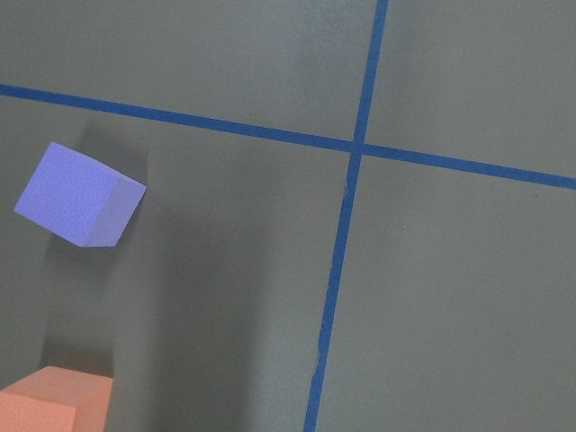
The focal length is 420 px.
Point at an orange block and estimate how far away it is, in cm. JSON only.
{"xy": [54, 403], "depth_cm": 30.8}
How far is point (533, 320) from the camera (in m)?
0.37
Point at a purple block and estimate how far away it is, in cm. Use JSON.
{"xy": [79, 207], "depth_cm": 31.7}
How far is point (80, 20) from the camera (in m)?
0.39
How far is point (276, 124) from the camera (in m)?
0.38
